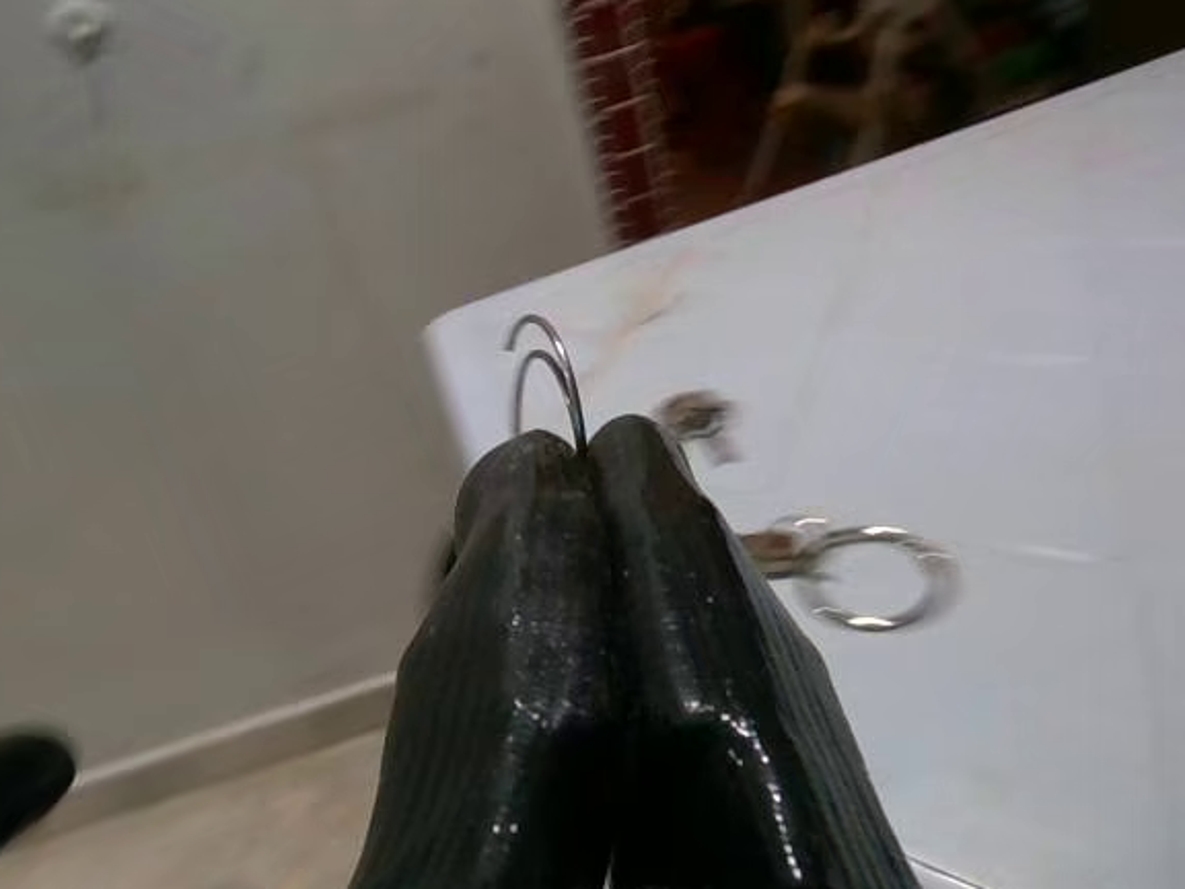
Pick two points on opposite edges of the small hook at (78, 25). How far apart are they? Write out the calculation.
True span ~ 6.6 cm
Opposite edges: (58, 46), (104, 0)
Span in pixels = sqrt((104 - 58)**2 + (46 - 0)**2) = 65 px
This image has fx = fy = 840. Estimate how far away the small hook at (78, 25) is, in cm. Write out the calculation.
Depth = focal length * true span / span in pixels = 840 * 6.6 / 65 = 85.3 cm
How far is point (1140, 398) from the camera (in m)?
0.291
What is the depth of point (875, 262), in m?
0.439
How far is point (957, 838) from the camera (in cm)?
18.2
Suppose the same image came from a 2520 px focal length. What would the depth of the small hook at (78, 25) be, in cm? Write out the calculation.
Depth = focal length * true span / span in pixels = 2520 * 6.6 / 65 = 255.9 cm
